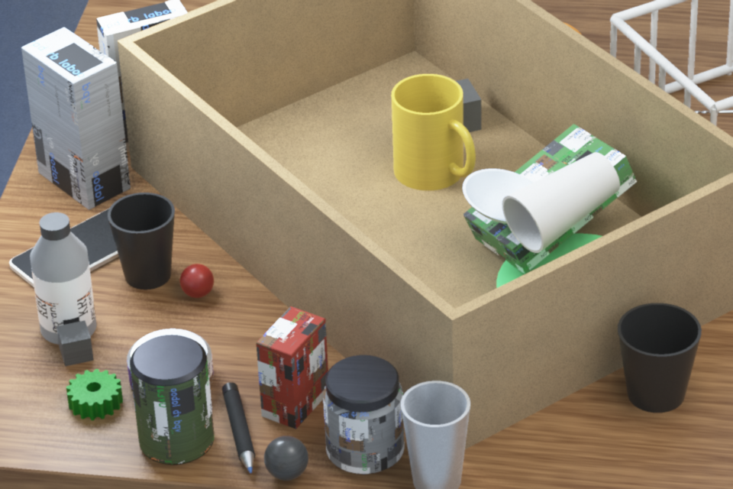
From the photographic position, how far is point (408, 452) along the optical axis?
7.919 ft

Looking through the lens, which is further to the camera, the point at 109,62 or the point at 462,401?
the point at 109,62

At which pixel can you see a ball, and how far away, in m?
[285, 458], 2.425 m

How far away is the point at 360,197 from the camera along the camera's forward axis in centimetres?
280.1

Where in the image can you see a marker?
(239,425)

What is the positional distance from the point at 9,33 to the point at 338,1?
1.538 meters

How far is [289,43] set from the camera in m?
2.898

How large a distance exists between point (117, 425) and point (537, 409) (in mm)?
417

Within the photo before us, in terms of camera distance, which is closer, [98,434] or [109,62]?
[98,434]

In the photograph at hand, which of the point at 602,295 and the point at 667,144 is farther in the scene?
the point at 667,144

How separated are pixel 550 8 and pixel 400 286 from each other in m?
0.767

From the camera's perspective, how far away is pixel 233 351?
2606 millimetres

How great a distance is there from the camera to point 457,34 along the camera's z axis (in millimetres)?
2930

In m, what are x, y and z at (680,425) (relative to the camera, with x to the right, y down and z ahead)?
(0.308, 0.178, 2.496)

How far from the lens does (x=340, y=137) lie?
2893 millimetres

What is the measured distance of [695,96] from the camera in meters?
2.715

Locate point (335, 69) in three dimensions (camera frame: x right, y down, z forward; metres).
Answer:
(-0.036, -0.203, 2.964)

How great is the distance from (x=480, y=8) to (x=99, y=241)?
0.506 meters

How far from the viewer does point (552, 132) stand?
2.842 metres
